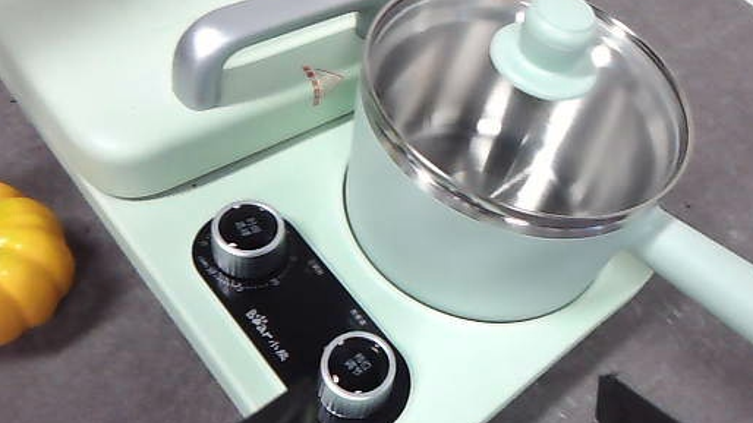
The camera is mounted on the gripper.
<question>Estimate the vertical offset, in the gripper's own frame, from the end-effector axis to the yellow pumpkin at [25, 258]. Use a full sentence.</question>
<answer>The gripper's vertical error to the yellow pumpkin at [25, 258], expressed in its own frame, is 0.046 metres down.</answer>
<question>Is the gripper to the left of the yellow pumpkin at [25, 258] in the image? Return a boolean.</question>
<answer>false</answer>
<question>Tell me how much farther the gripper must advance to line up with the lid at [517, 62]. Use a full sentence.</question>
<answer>Ignoring sideways offset, the lid at [517, 62] is ahead of the fingertips along the gripper's pointing direction by 0.186 metres.</answer>
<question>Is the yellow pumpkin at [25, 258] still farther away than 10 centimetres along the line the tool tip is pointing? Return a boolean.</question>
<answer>true</answer>
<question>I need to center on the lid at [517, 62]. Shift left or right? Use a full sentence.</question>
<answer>In the photo, the lid at [517, 62] is found to the right of the gripper.</answer>
